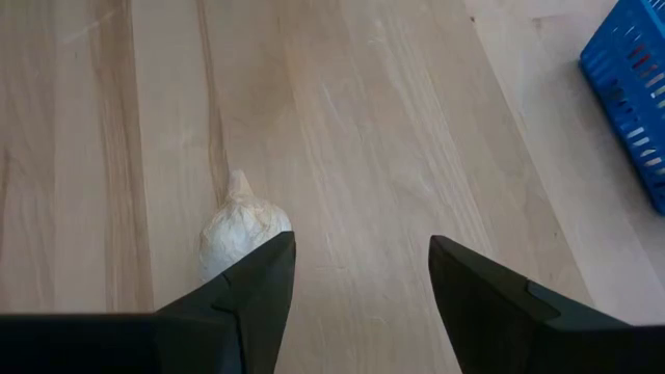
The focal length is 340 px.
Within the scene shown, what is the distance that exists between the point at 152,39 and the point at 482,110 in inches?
8.77

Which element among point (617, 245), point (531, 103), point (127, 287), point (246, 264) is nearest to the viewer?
point (246, 264)

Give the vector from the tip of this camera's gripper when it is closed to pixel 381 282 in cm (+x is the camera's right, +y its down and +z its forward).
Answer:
(1.5, 3.3, 7.5)

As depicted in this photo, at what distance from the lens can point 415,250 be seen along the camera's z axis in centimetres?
19.1

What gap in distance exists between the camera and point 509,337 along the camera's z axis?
0.218ft

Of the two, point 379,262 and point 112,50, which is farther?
point 112,50

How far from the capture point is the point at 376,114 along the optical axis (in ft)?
0.71

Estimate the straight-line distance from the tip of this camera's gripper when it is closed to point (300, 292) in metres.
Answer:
0.08

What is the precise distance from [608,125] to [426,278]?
0.17 m

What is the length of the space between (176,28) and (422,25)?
0.559 ft

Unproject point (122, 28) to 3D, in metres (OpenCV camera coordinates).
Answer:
(-0.140, -0.105, 0.220)

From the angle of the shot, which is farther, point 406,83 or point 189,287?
point 406,83

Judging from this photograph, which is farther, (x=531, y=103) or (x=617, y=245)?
(x=531, y=103)

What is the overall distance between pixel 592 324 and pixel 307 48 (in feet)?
0.71

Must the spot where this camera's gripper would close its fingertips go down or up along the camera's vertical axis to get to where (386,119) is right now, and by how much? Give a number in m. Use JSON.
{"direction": "up", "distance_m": 0.062}

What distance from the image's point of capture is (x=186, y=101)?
208 millimetres

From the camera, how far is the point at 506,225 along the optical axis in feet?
0.66

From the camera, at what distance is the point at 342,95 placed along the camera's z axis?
21.8cm

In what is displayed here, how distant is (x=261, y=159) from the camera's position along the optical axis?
0.20 meters

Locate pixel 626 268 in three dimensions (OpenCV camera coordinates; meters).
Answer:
(0.173, 0.047, 0.198)

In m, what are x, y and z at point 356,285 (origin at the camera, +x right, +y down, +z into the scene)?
(0.012, 0.052, 0.183)

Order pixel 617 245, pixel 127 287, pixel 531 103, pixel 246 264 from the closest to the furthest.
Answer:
1. pixel 246 264
2. pixel 127 287
3. pixel 617 245
4. pixel 531 103

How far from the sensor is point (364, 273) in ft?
0.61

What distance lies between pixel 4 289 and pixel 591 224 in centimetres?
32.6

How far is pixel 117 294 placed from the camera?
0.17 m

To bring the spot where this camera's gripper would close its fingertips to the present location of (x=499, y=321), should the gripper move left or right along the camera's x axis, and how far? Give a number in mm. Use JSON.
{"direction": "right", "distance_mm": 24}

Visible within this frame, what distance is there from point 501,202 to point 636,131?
9.8 centimetres
